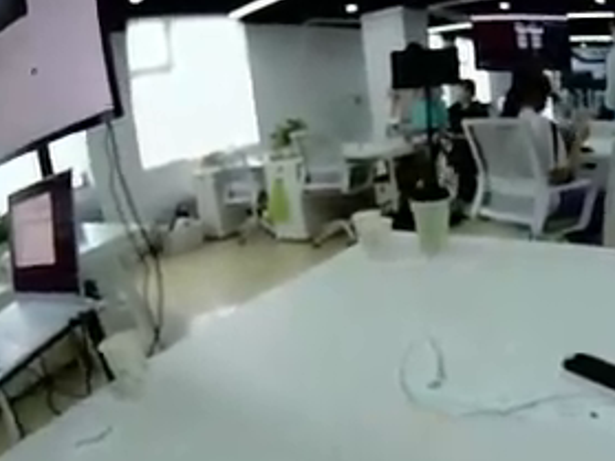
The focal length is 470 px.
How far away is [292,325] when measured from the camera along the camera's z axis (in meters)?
0.782

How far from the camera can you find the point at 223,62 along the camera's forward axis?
211.05 inches

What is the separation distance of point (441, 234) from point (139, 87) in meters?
4.664

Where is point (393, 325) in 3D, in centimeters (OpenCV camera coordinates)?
(13.3, 14.9, 71.1)

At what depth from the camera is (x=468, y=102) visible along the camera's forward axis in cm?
398.0

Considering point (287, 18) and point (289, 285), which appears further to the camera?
point (287, 18)

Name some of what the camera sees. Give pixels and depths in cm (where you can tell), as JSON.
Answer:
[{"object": "white cable", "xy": [492, 409]}, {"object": "black remote", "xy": [607, 376], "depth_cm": 44.2}]

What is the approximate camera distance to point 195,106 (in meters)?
5.188

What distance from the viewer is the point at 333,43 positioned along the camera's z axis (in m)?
6.315

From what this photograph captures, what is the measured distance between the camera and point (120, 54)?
4.588 metres

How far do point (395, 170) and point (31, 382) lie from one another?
10.591ft

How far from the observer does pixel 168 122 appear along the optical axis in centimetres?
500.5

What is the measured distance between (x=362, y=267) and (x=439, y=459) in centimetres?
60.6

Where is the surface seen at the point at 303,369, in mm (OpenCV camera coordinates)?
(-10, 192, 636)

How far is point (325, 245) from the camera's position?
3.910 m

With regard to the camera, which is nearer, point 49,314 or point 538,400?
point 538,400

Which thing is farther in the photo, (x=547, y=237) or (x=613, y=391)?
(x=547, y=237)

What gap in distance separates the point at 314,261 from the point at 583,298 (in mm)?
2941
